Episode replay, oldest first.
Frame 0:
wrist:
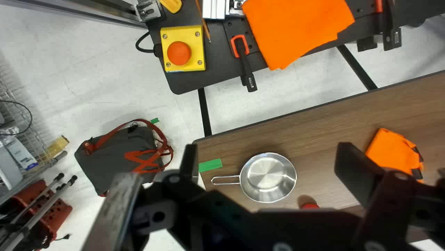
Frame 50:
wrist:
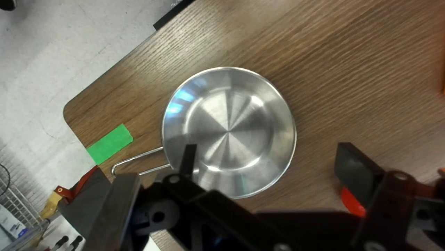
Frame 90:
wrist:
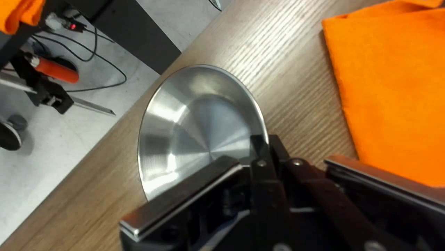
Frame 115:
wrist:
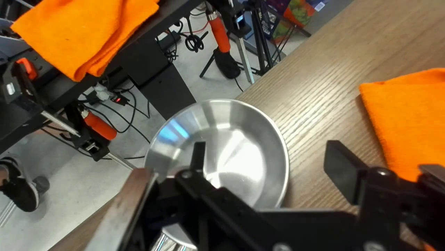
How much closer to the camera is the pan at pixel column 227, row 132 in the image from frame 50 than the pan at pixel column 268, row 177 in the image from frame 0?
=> 1.2 ft
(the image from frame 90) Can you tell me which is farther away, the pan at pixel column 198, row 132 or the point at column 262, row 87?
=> the point at column 262, row 87
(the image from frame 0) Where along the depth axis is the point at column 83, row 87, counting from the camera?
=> 4.2 ft
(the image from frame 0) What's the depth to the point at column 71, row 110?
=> 4.3 ft
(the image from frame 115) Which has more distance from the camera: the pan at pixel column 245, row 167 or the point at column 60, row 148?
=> the point at column 60, row 148
